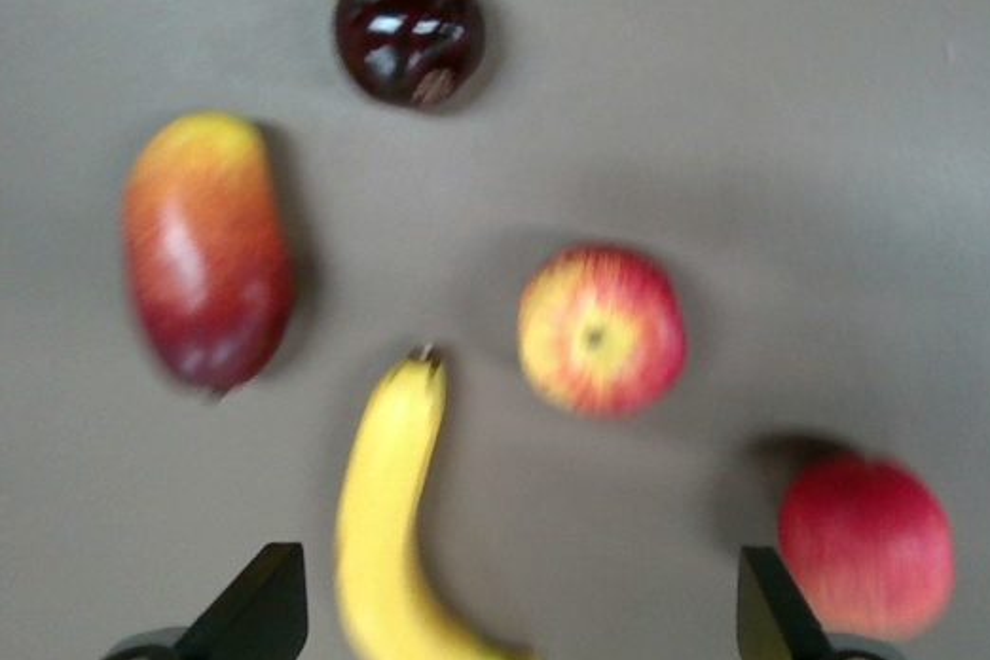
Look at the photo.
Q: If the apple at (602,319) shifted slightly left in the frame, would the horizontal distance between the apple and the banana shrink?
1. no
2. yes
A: 2.
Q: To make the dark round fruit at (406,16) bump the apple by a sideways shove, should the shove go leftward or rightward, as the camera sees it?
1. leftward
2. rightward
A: 2.
